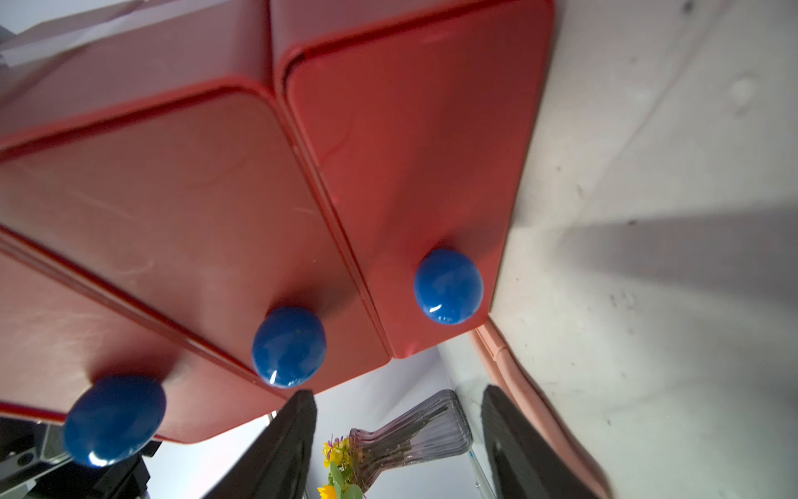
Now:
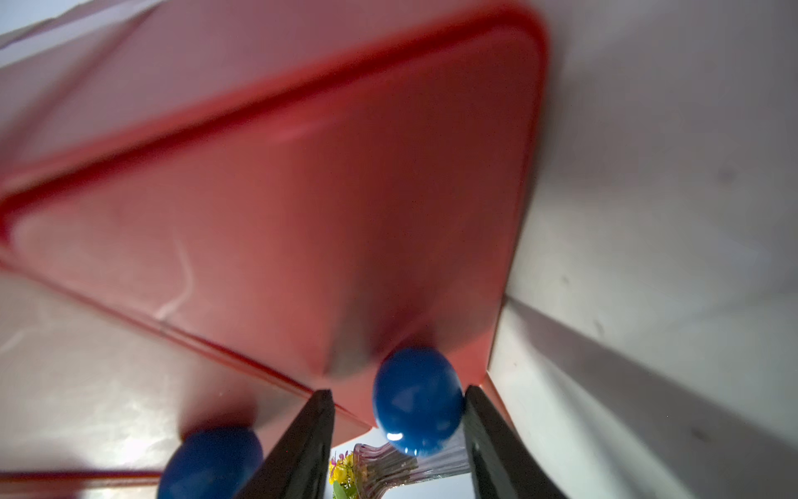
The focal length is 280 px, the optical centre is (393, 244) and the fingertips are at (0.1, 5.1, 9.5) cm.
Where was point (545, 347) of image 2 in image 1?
[545, 234]
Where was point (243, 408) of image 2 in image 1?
[318, 285]
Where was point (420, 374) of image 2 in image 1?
[452, 265]
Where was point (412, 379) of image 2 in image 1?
[445, 268]
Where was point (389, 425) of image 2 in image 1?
[429, 301]
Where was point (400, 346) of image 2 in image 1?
[437, 246]
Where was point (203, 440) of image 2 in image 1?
[287, 314]
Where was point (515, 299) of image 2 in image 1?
[521, 213]
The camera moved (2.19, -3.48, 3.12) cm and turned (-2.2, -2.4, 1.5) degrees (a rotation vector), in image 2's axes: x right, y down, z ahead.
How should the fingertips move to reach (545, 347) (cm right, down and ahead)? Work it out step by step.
In image 1: (545, 234)
Lens distortion: small
Corrected for the turn = (545, 234) rotated by (2.2, 2.4, -1.5) degrees = (560, 219)
Disparity in y = 219 - 347 = -128 px
Pixels from centre = 219 - 244 = -25 px
Depth = (focal length * move down - pixels from centre * move ahead) / disparity = (280 * (-3.48) - (-25) * 3.12) / (-128) = (-974.4 - (-78)) / (-128) = -896.4 / (-128) = 7.0 cm
Right of the camera ≈ 3.8 cm
Down from the camera ≈ 2.4 cm
From the fingertips = (right, down, depth) - fingertips = (3.8, 2.4, 7.0) - (0.1, 5.1, 9.5) = (3.7, -2.7, -2.5) cm
If I closed now, would that point be between the fingertips? no
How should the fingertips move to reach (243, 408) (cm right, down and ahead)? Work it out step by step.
In image 1: (318, 285)
Lens distortion: small
Corrected for the turn = (318, 285) rotated by (2.2, 2.4, -1.5) degrees = (332, 275)
Disparity in y = 275 - 408 = -133 px
Pixels from centre = 275 - 244 = 31 px
Depth = (focal length * move down - pixels from centre * move ahead) / disparity = (280 * (-3.48) - 31 * 3.12) / (-133) = (-974.4 - 96.72) / (-133) = -1071.12 / (-133) = 8.1 cm
Right of the camera ≈ -4.3 cm
Down from the camera ≈ 4.4 cm
From the fingertips = (right, down, depth) - fingertips = (-4.3, 4.4, 8.1) - (0.1, 5.1, 9.5) = (-4.4, -0.7, -1.4) cm
If I closed now, would that point be between the fingertips? maybe
